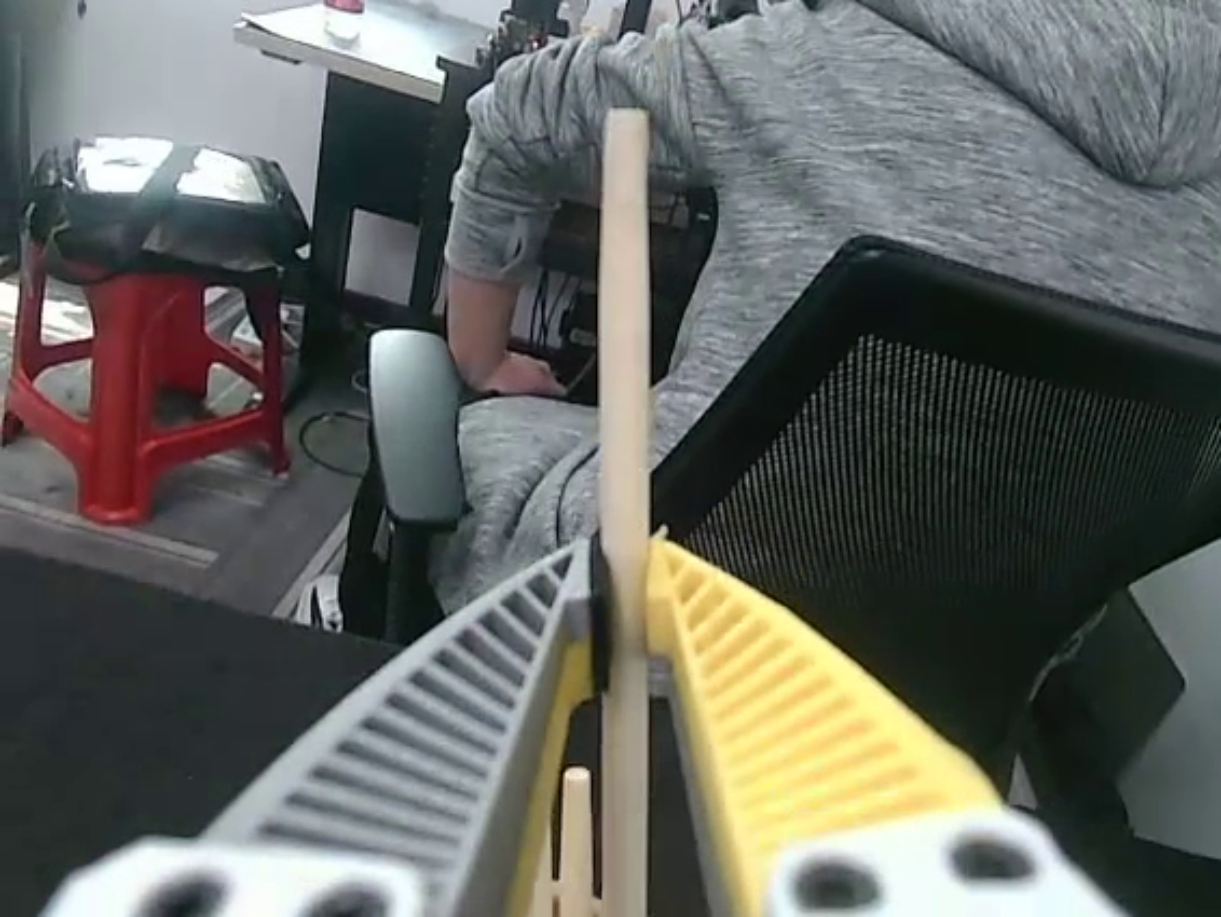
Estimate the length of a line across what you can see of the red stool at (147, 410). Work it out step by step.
True size ≈ 35.5 cm
Edges: (135, 520), (164, 276)
Size in the image = √((164 − 135)² + (520 − 276)²) = 246 px
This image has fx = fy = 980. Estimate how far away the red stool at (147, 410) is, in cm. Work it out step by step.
Distance = focal length × true size / size in the image = 980 × 35.5 / 246 = 141.4 cm
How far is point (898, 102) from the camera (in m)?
0.68
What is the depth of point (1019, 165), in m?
0.65
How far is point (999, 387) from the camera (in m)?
0.42
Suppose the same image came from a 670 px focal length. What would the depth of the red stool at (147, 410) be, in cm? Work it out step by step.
Distance = focal length × true size / size in the image = 670 × 35.5 / 246 = 96.7 cm
